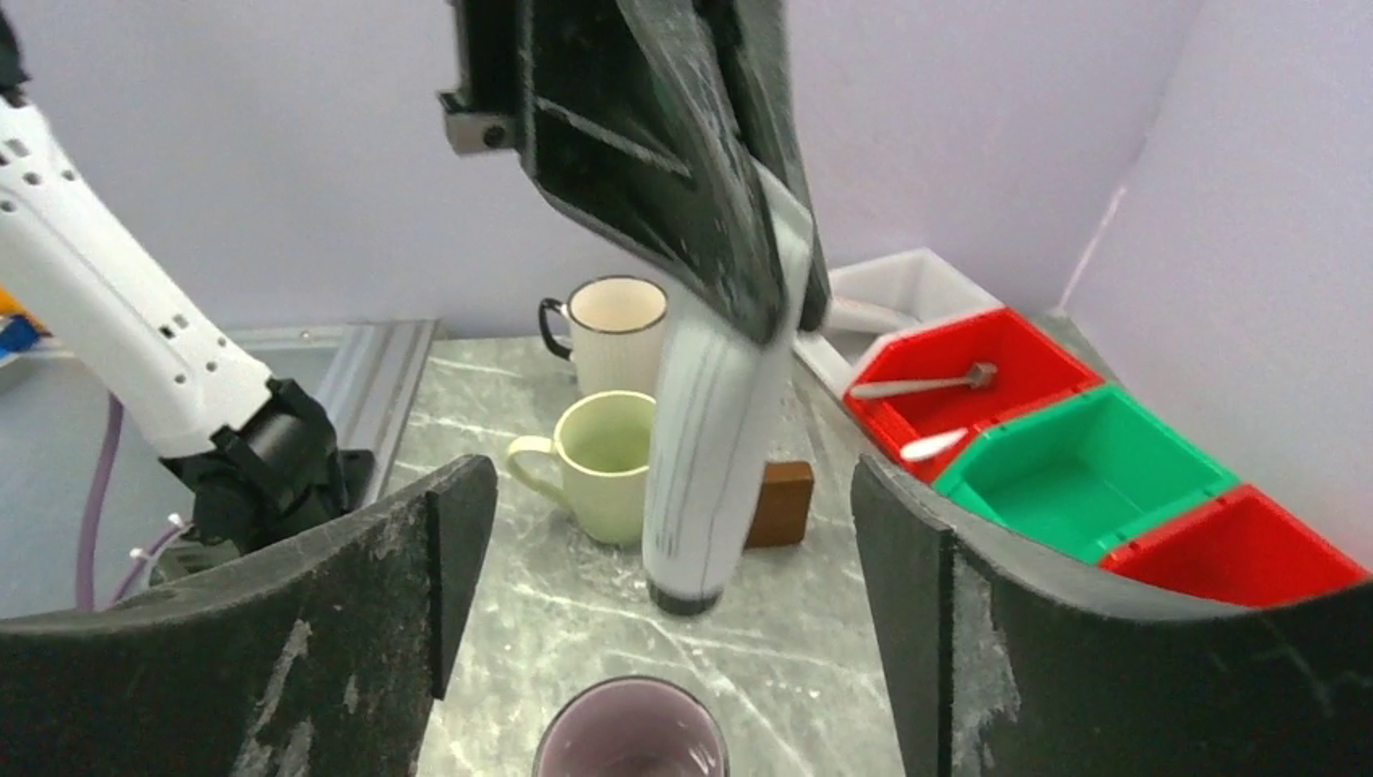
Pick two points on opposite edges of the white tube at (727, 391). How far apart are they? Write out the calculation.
Real size ~ 3.0 cm
Opposite edges: (660, 378), (781, 402)
Size in the image = sqrt((781 - 660)**2 + (402 - 378)**2) = 123 px
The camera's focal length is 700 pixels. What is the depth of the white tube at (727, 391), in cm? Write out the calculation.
Depth = focal length * real size / size in the image = 700 * 3.0 / 123 = 17.1 cm
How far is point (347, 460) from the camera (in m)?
0.586
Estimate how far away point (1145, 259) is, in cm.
69.2
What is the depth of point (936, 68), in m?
0.626
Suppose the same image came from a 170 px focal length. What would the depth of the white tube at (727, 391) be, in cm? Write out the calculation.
Depth = focal length * real size / size in the image = 170 * 3.0 / 123 = 4.1 cm
